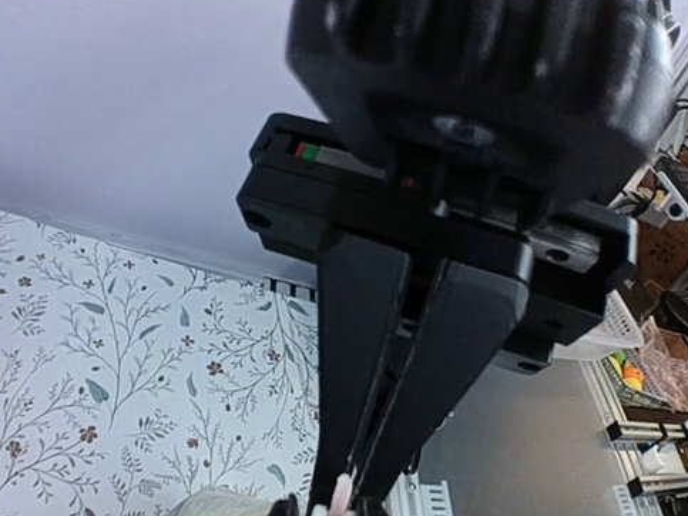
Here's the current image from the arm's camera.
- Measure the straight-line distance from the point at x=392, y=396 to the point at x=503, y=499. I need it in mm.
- 549 mm
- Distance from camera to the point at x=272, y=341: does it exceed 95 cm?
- no
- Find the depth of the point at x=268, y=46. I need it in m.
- 0.502 m
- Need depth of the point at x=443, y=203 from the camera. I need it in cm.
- 10.7 cm
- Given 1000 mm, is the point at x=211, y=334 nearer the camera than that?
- yes
